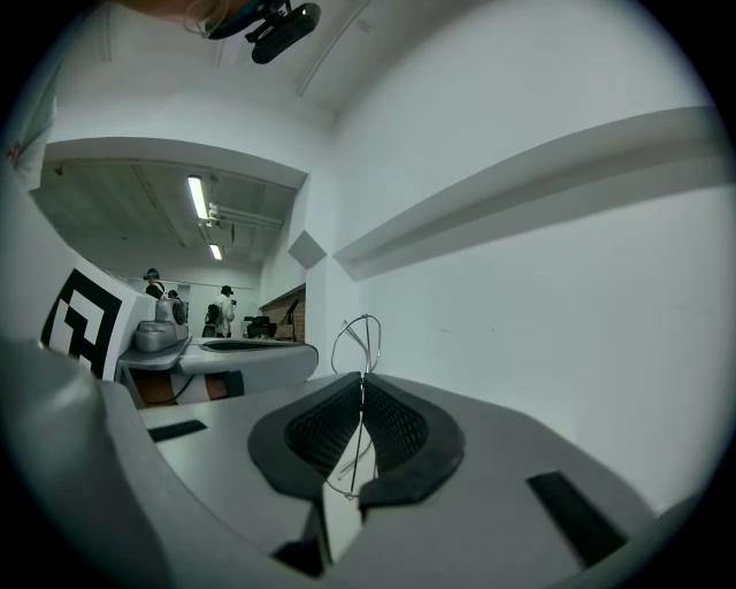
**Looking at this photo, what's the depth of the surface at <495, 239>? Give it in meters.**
Approx. 0.477 meters.

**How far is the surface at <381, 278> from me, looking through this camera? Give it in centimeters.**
Approx. 90.1 centimeters.

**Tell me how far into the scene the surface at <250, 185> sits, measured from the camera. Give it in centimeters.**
Approx. 234.4 centimeters.

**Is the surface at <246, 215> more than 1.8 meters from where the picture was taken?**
Yes.

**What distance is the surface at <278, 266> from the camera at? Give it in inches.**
Approx. 106.8 inches.

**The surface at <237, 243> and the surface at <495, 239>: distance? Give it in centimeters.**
Approx. 560.1 centimeters.

